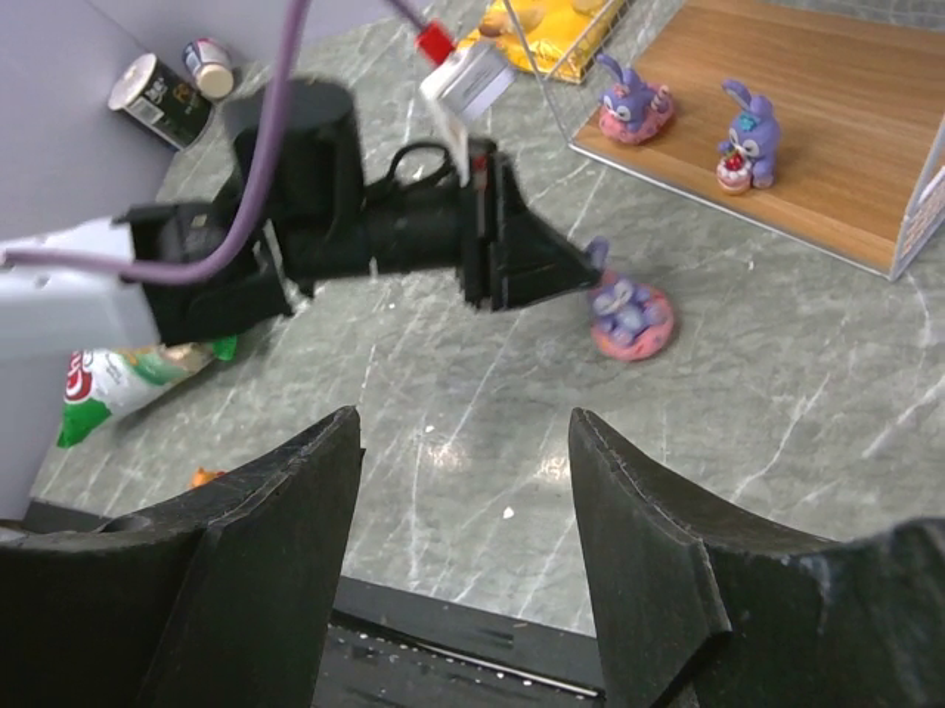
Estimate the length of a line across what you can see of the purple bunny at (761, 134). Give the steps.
True span ≈ 3.4 cm
Edges: (729, 133), (780, 135)
Span in the image = √((780 − 729)² + (135 − 133)²) = 51 px
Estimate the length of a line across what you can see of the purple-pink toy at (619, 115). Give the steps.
True span ≈ 5.6 cm
Edges: (608, 136), (640, 77)
Span in the image = √((640 − 608)² + (136 − 77)²) = 67 px
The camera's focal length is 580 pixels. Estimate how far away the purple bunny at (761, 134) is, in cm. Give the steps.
Depth = focal length × true span ÷ span in the image = 580 × 3.4 ÷ 51 = 38.7 cm
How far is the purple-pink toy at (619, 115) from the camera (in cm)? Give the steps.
Depth = focal length × true span ÷ span in the image = 580 × 5.6 ÷ 67 = 48.5 cm
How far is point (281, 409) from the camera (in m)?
0.600
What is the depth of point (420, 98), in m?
0.693
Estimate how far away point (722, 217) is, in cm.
46.3
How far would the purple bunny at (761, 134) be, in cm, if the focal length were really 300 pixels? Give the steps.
Depth = focal length × true span ÷ span in the image = 300 × 3.4 ÷ 51 = 20.0 cm
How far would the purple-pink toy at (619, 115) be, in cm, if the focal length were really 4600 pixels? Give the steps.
Depth = focal length × true span ÷ span in the image = 4600 × 5.6 ÷ 67 = 384.5 cm
